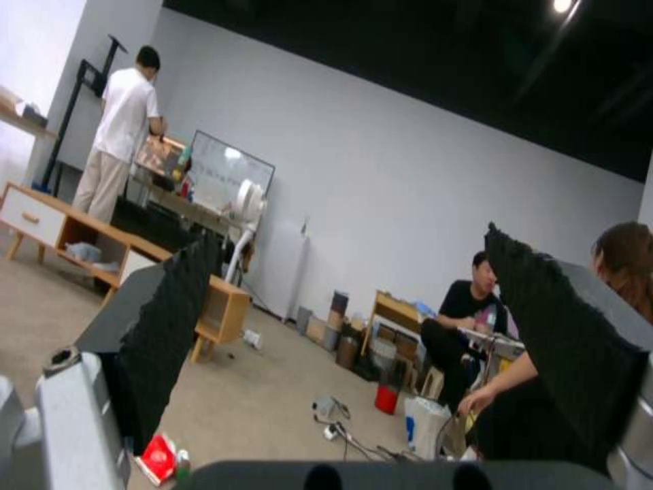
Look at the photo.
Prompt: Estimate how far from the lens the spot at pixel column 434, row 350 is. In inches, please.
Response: 102.3 inches

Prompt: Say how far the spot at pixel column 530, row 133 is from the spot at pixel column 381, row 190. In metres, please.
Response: 2.289 metres

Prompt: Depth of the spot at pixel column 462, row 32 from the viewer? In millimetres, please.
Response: 5107 millimetres

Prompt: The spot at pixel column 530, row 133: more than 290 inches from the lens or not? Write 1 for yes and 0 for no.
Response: 0

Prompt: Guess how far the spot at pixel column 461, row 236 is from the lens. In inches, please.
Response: 194.1 inches

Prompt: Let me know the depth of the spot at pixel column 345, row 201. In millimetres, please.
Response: 5198 millimetres

